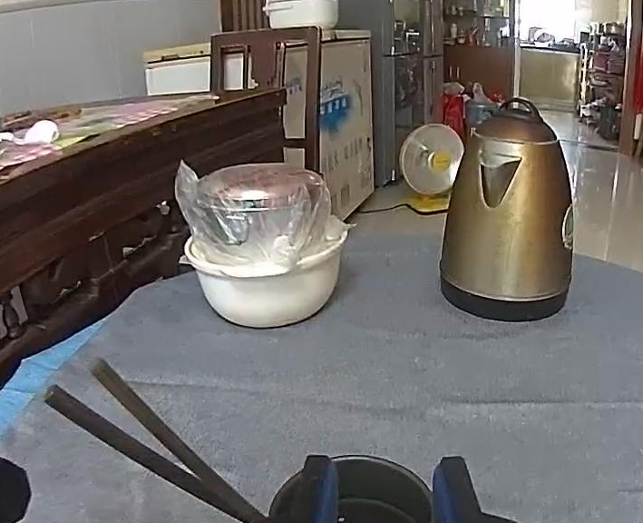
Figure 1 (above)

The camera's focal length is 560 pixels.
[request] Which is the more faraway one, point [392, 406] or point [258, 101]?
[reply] point [258, 101]
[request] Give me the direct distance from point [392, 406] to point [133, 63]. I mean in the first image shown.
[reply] 199.5 centimetres
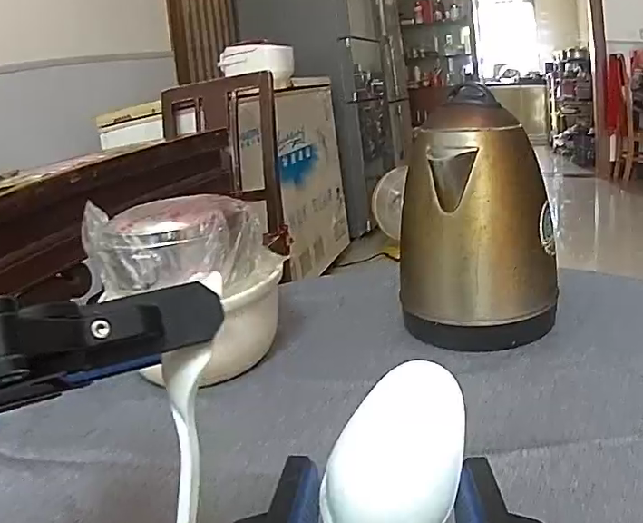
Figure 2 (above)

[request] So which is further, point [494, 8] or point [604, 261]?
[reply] point [494, 8]
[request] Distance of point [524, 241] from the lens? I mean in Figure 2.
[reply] 47.4 centimetres
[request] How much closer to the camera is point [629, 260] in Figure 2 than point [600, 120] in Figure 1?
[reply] 213.6 centimetres
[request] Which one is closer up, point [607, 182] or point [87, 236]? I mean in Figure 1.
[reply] point [87, 236]
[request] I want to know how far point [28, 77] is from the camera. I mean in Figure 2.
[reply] 169.9 centimetres
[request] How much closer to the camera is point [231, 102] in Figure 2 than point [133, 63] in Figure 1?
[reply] 38.8 centimetres
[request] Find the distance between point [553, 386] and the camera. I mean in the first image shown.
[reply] 48.8 centimetres
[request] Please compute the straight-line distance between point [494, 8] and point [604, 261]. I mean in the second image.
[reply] 291.8 centimetres
